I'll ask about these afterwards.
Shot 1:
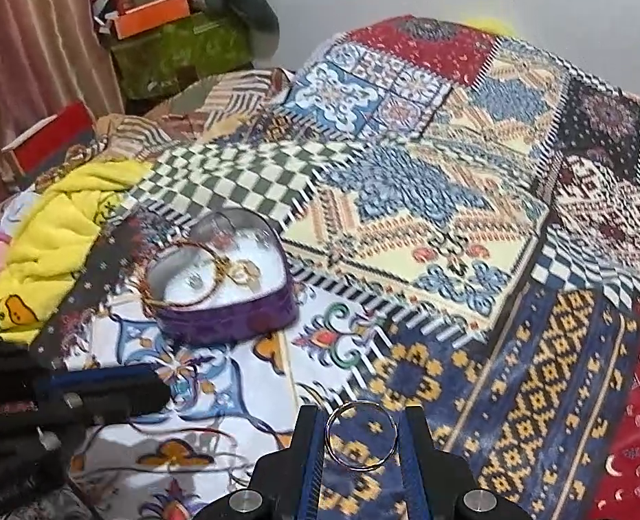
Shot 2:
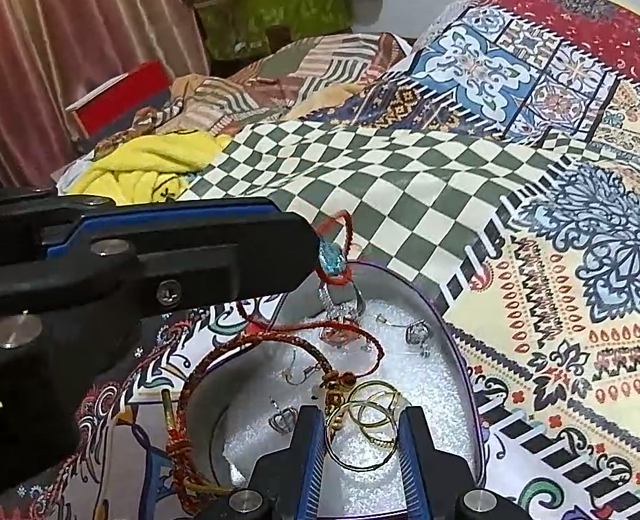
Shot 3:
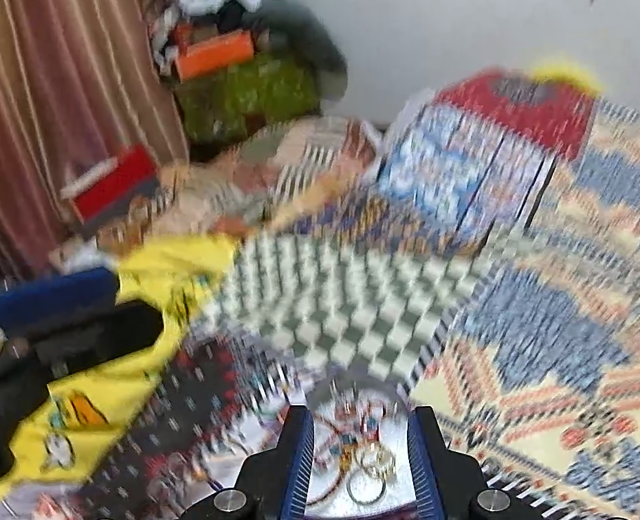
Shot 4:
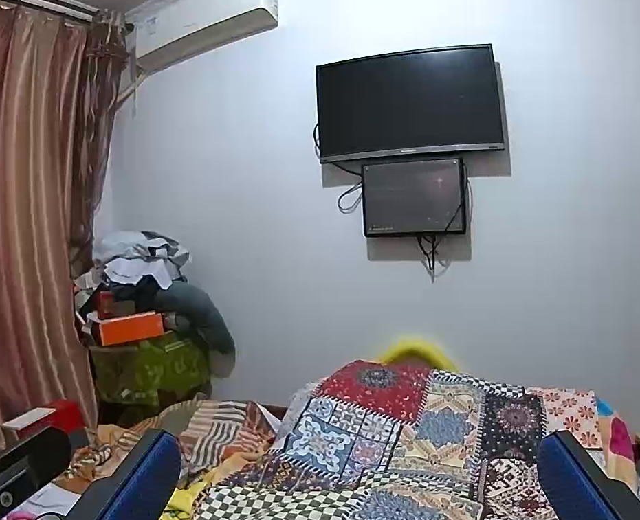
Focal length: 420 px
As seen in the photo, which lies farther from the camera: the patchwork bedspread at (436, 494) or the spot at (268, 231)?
The spot at (268, 231).

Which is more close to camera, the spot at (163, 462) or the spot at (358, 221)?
The spot at (163, 462).

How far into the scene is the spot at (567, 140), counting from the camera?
About 1.375 meters.

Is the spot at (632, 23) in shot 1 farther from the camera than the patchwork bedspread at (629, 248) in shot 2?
Yes.

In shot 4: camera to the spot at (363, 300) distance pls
About 1.740 meters.

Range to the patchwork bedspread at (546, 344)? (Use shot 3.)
About 0.249 meters.

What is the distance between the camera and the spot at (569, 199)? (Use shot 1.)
About 0.455 meters.

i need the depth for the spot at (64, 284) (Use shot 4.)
About 1.809 meters.

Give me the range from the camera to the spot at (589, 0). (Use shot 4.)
About 1.267 meters.

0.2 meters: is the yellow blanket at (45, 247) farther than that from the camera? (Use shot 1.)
Yes.

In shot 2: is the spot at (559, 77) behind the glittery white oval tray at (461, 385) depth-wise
Yes.

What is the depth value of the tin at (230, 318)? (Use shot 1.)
About 0.250 meters.

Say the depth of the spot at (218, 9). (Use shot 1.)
About 1.448 meters.

